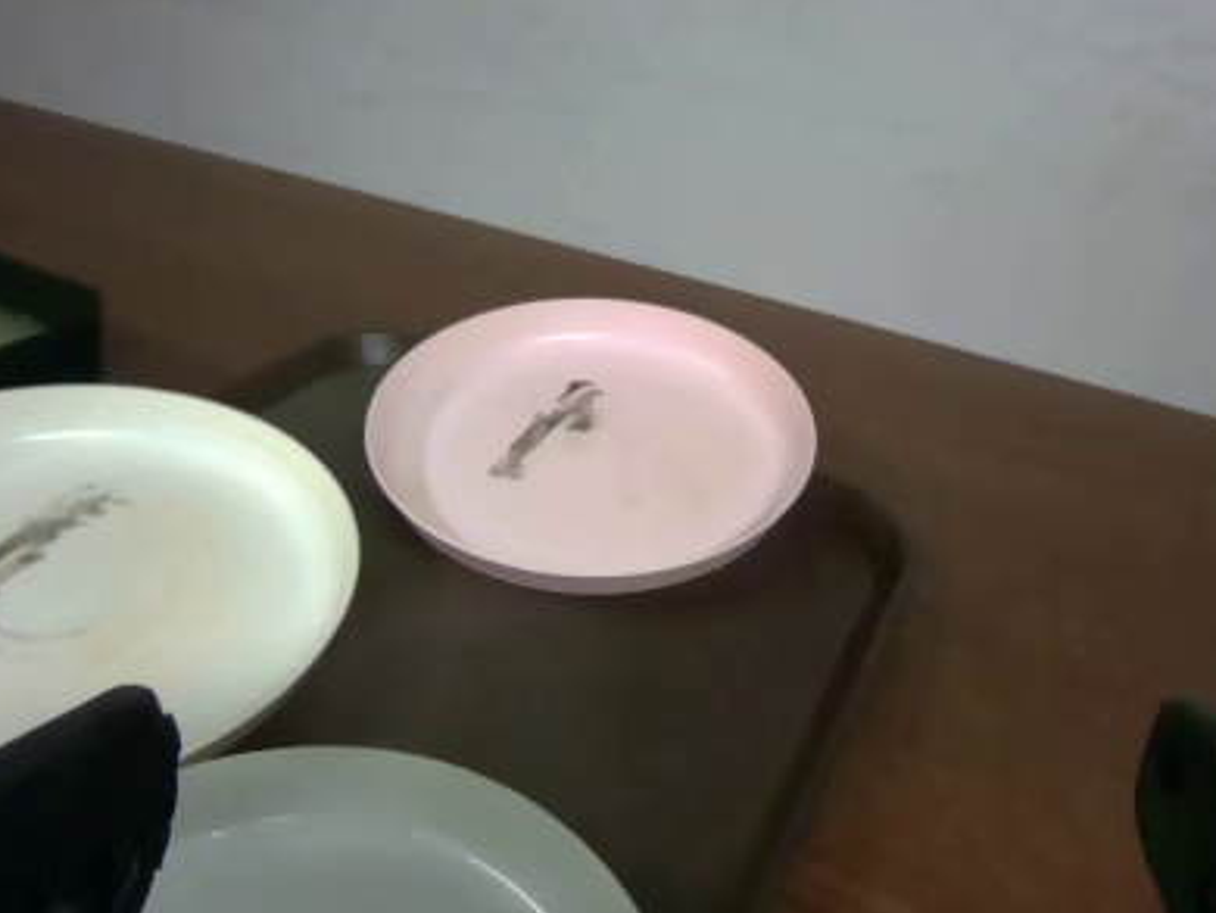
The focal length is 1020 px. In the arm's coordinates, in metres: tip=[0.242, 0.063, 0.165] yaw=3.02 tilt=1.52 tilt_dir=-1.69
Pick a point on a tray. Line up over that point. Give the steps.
Tray: pixel (600, 659)
Where the gripper would land: below the picture
Gap right in the picture ≈ 0.000 m
Gap up in the picture ≈ 0.196 m
Picture right, in the arm's axes = (cos(yaw), sin(yaw)) = (cos(3.02), sin(3.02)) = (-0.993, 0.121)
Picture up, in the arm's axes = (-sin(yaw), cos(yaw)) = (-0.121, -0.993)
Move = gap right * picture right + gap up * picture up = 0.000 * (-0.993, 0.121) + 0.196 * (-0.121, -0.993) = (-0.024, -0.195) m
Goal = tip + move = (0.242, 0.063) + (-0.024, -0.195) = (0.218, -0.132) m
Distance to move = sqrt((-0.024)^2 + (-0.195)^2) = 0.196 m
Lined up already (within 0.02 m)? 0.196 >= 0.02, so no
